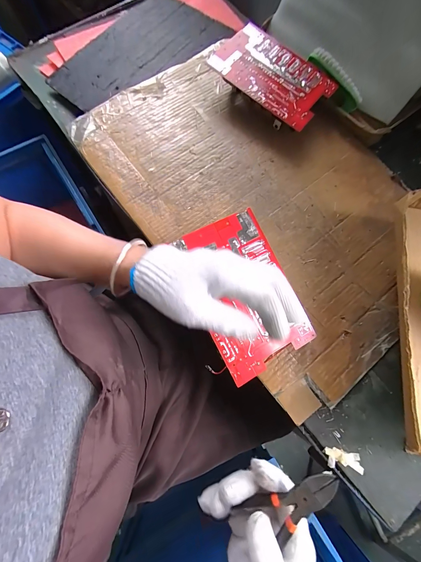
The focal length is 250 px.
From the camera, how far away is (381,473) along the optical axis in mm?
323

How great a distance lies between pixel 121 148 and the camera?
16.73 inches

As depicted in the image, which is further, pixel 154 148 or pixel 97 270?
pixel 154 148

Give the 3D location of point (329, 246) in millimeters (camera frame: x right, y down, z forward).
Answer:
(189, -54, 399)

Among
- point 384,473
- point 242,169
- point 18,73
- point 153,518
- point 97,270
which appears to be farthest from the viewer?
point 153,518

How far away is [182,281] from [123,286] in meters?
0.11

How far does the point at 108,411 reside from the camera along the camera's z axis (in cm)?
20.8

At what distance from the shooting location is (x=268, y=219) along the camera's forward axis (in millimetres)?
407

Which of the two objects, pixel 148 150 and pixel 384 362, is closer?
pixel 384 362

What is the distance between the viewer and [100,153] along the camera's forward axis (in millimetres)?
418

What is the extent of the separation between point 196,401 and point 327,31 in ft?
2.35

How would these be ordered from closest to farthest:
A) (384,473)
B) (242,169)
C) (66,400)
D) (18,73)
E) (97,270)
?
1. (66,400)
2. (97,270)
3. (384,473)
4. (242,169)
5. (18,73)

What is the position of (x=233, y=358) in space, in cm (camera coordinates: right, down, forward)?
(2.9, 9.7, 31.5)

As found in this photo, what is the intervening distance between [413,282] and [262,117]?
0.34 meters

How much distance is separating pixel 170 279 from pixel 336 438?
12.39 inches

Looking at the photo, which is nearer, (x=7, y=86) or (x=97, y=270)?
(x=97, y=270)

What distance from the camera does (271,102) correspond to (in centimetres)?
41.0

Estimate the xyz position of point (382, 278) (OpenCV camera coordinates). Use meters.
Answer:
(0.265, -0.004, 0.387)

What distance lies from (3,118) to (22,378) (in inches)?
33.46

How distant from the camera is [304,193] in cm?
42.1

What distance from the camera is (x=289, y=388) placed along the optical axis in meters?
0.34

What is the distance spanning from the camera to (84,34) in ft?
2.01

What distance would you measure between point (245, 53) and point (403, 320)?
474 millimetres
